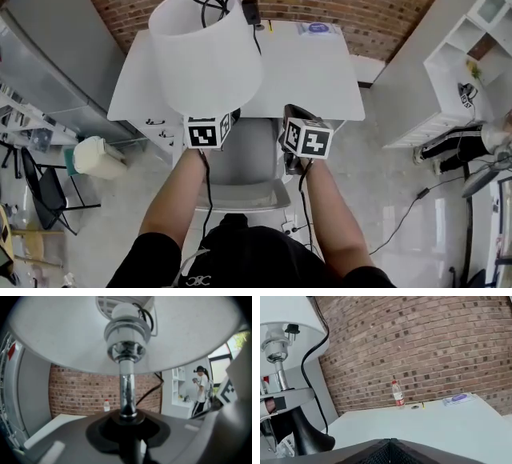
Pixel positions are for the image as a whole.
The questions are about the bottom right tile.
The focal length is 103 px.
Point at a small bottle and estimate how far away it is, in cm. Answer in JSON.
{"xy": [397, 392], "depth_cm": 75.0}
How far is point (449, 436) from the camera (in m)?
0.395
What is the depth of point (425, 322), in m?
0.738
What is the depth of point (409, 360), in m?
0.867
